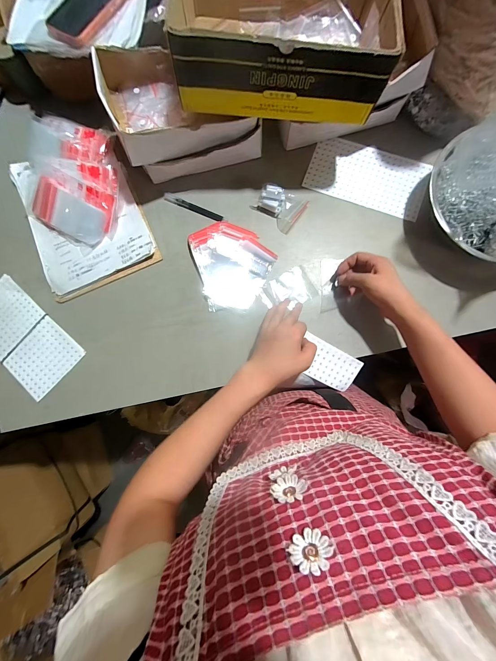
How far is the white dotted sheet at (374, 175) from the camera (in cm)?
51.7
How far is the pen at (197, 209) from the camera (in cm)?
51.2
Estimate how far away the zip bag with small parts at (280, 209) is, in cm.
49.4
